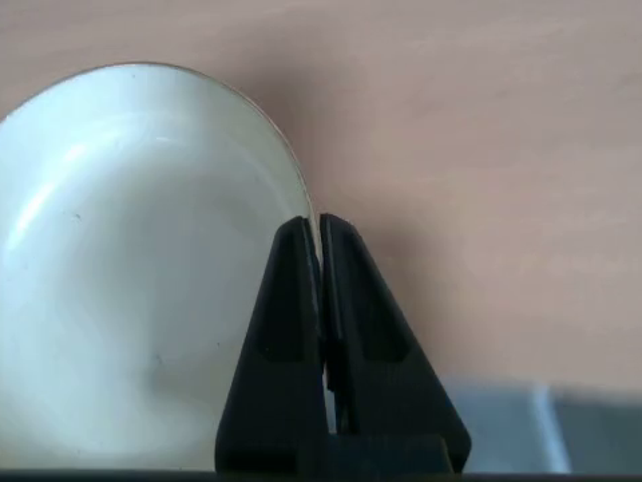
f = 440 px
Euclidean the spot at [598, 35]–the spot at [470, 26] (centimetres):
6.0
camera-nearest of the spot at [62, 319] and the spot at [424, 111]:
spot at [62, 319]
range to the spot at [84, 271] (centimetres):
16.6
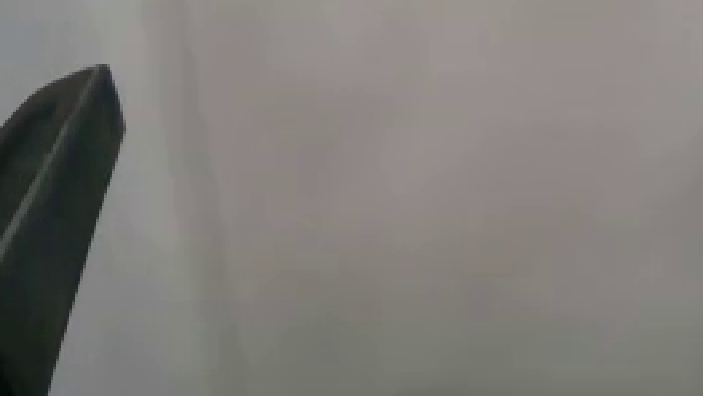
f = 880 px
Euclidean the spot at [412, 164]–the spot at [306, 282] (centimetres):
10.9
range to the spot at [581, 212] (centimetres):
50.5
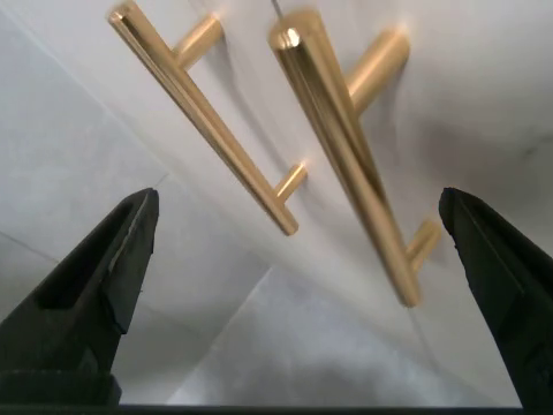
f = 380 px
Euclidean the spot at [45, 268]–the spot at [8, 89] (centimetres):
25.1
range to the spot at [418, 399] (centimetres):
63.7
